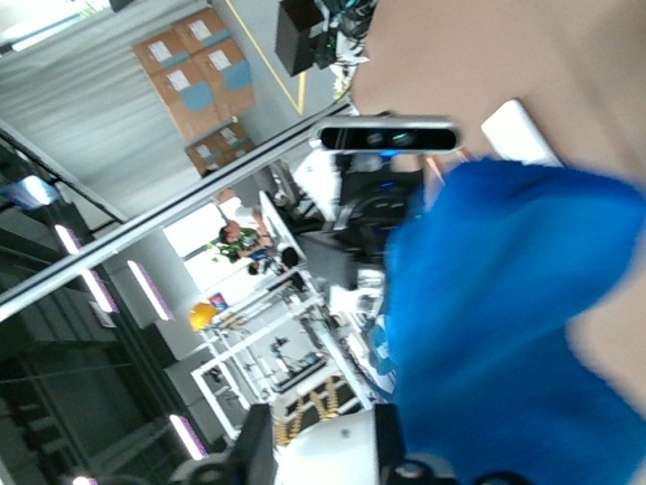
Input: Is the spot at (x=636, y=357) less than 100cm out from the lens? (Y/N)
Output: Y
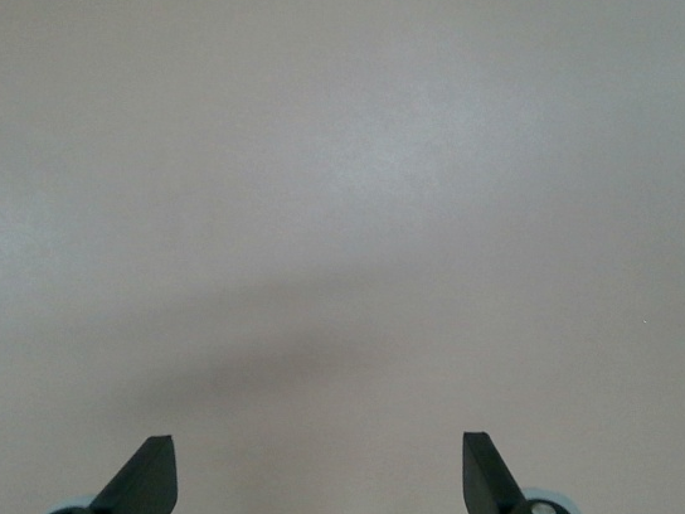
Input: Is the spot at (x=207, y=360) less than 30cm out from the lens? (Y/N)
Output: N
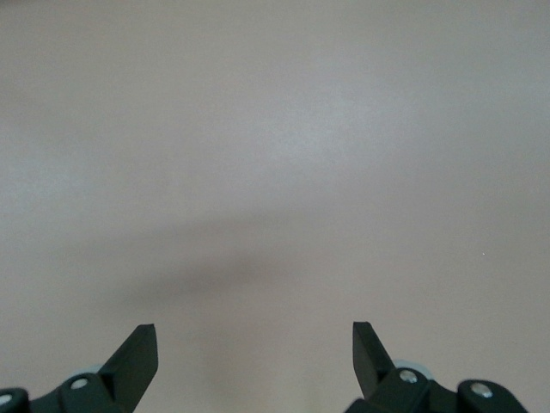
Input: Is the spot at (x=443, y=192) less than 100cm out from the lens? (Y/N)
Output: Y
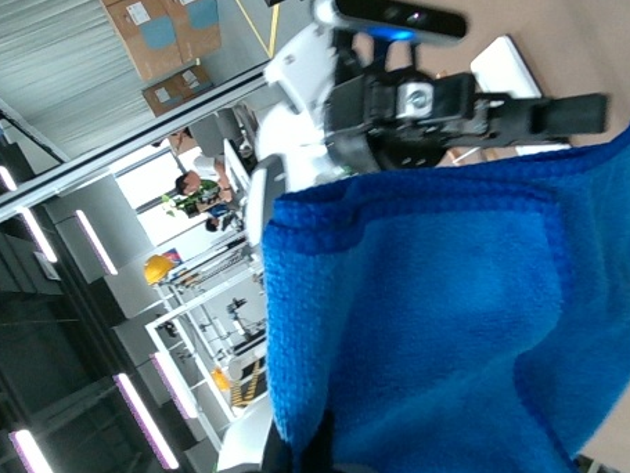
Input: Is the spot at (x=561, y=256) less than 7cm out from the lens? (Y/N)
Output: N
